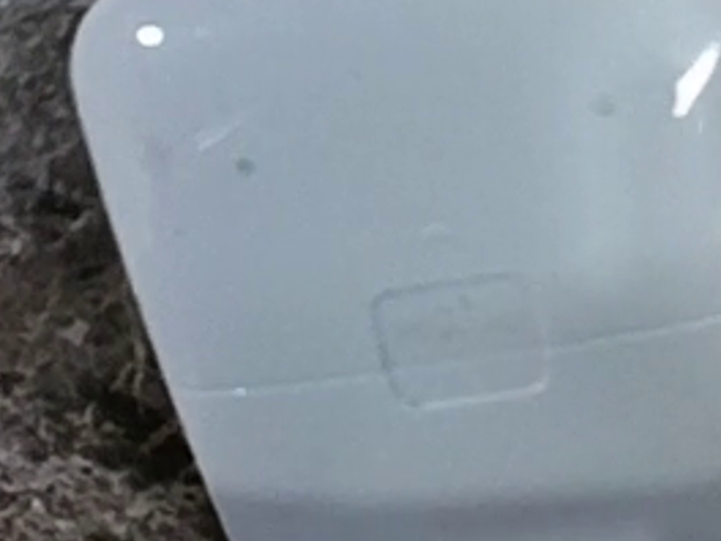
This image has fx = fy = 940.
> For this image, determine the depth of the point at x=80, y=392.
(A) 151 mm (B) 74 mm (C) 105 mm
C
> For this image, determine the depth of the point at x=386, y=162.
(A) 109 mm (B) 261 mm (C) 169 mm (D) 71 mm
D
> For this image, determine the depth of the point at x=531, y=217.
(A) 72 mm (B) 110 mm
A
> For this image, determine the depth of the point at x=594, y=326.
(A) 165 mm (B) 782 mm (C) 76 mm (D) 360 mm
C
> For this image, determine the depth of the point at x=315, y=424.
(A) 53 mm (B) 83 mm
B
> For this image, determine the depth of the point at x=312, y=353.
(A) 148 mm (B) 43 mm (C) 79 mm (D) 275 mm
C
